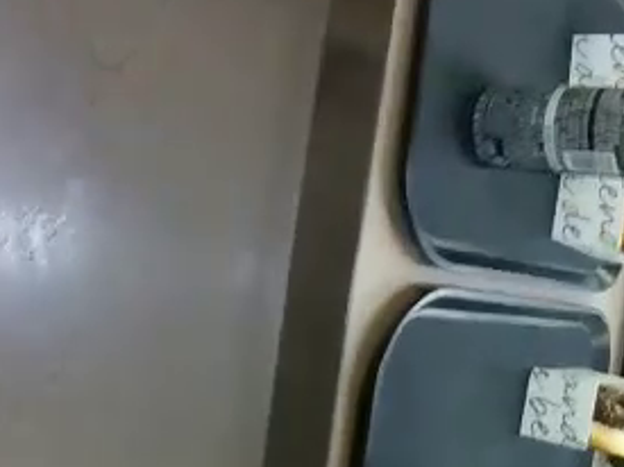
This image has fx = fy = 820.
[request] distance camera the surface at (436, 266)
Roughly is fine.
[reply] 19in
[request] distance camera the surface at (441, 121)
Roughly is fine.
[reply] 18in
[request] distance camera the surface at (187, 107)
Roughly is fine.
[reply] 13in
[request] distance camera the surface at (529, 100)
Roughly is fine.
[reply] 18in
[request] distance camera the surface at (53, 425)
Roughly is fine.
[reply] 11in
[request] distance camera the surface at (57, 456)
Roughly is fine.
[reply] 11in
